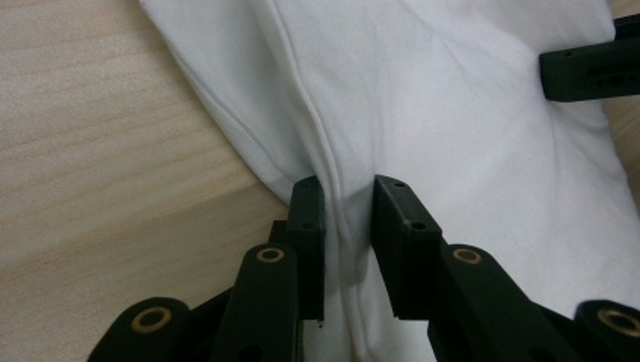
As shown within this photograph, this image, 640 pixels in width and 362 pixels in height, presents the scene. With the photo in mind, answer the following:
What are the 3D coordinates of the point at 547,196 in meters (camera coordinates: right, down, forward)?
(0.088, 0.006, 0.126)

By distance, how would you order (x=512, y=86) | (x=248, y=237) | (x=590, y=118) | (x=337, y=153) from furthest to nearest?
(x=590, y=118)
(x=512, y=86)
(x=248, y=237)
(x=337, y=153)

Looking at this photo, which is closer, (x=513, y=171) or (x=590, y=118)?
(x=513, y=171)

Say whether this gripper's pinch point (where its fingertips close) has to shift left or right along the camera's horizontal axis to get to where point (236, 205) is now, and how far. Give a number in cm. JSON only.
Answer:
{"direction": "left", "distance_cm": 3.6}

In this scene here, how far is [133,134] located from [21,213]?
0.03 metres

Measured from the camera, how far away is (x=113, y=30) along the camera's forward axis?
0.10 m

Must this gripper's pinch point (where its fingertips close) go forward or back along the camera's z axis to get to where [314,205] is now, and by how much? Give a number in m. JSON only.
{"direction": "back", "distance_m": 0.039}

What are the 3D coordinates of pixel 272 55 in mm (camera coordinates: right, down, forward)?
(-12, -32, 83)

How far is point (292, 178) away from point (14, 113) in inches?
2.88

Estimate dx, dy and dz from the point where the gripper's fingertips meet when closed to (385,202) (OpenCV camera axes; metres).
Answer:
(0.006, -0.002, -0.035)

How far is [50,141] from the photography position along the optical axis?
86 millimetres

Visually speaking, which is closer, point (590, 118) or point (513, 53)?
point (513, 53)

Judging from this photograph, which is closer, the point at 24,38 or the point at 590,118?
the point at 24,38

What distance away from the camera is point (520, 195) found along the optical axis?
116 mm

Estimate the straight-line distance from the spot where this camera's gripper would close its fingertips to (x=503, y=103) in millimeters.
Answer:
68

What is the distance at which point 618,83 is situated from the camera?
0.13m

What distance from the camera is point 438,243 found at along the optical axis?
0.214 ft

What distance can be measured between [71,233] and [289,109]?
6.6cm

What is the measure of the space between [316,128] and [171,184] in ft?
0.16

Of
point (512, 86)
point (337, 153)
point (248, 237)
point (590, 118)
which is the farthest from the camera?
point (590, 118)

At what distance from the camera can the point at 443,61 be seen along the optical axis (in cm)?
10.6

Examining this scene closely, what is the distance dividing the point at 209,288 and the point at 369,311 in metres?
0.05

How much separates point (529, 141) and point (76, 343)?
159 mm

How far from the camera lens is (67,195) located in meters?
0.09

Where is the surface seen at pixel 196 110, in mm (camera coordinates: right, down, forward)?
(-38, -22, 102)

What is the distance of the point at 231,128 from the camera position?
9.0cm

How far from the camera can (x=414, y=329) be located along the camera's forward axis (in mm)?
90
